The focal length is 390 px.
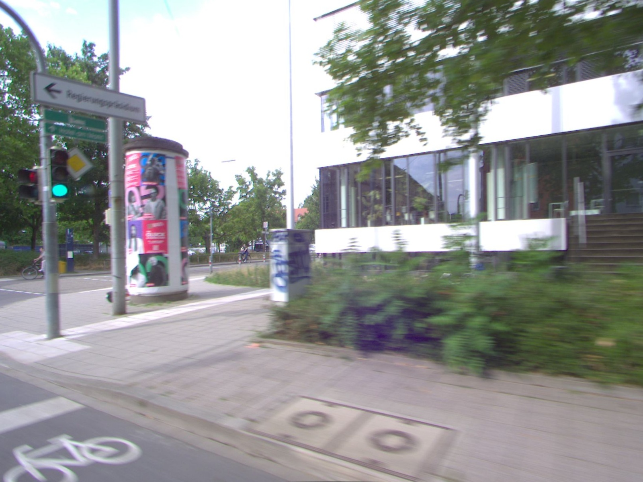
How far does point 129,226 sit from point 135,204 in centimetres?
62

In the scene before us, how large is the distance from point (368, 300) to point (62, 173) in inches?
226

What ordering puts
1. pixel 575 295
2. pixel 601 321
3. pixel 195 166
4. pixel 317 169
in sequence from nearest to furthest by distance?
pixel 601 321 < pixel 575 295 < pixel 317 169 < pixel 195 166

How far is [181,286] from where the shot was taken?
415 inches

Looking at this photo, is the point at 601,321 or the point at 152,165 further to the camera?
the point at 152,165

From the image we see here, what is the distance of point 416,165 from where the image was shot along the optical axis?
895 inches

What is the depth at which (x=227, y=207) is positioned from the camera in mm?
44045

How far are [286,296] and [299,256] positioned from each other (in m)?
0.72

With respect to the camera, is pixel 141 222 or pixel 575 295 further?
pixel 141 222

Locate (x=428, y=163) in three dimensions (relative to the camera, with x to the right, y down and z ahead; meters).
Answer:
(6.09, -4.22, 22.32)

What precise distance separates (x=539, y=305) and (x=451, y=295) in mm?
950

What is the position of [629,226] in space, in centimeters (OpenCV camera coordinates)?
(780, -35, 977)

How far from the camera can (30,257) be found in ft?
83.6

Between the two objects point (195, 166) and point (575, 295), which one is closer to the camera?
point (575, 295)

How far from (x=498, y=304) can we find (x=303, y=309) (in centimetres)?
252

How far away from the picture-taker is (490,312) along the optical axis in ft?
13.1

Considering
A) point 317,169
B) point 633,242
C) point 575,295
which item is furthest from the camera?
point 317,169

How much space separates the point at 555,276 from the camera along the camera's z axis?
15.0ft

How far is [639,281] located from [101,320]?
9104 mm

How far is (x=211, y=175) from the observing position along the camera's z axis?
4104 cm

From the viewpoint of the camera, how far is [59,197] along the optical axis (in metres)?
6.78

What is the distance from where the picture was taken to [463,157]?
19.8 feet

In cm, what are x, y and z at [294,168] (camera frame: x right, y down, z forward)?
(-115, -293, 1678)
